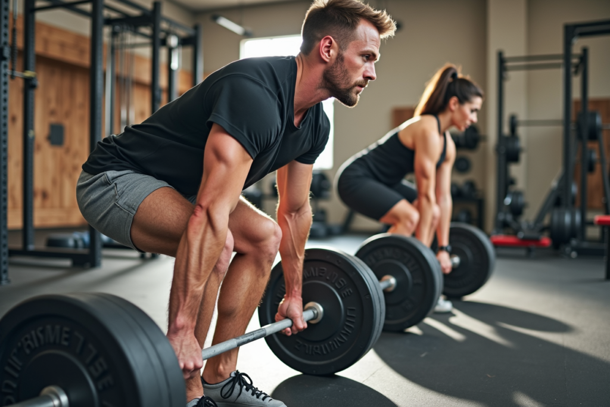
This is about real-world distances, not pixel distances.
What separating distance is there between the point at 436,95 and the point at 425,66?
213 inches

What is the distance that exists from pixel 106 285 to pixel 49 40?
4.39m

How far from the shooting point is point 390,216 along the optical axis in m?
2.53

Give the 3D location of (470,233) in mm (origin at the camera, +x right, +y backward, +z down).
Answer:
(899, -2914, 165)

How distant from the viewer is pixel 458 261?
2.89m

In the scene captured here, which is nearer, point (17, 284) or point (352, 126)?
point (17, 284)

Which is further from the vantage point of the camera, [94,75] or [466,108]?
[94,75]

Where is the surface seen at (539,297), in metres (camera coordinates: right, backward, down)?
(1.33, -3.05, 0.53)

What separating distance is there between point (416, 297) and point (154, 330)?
1405 mm

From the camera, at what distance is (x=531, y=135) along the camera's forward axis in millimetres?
7070

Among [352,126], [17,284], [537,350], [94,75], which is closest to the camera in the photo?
[537,350]

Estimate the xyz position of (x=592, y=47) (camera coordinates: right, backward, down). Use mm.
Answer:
(3625, -6781, -1961)

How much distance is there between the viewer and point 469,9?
7.39m

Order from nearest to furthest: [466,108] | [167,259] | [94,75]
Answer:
1. [466,108]
2. [94,75]
3. [167,259]

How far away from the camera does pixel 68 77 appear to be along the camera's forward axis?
7027 mm

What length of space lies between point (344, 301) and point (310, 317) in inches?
4.6

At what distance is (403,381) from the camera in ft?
5.27

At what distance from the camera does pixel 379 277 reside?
2172 millimetres

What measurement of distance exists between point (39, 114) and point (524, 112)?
6164 mm

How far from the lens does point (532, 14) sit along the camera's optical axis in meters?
7.10

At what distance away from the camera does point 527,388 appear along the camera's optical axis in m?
1.54

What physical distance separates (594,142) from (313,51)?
6.53 meters

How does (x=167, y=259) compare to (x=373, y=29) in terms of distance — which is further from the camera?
(x=167, y=259)
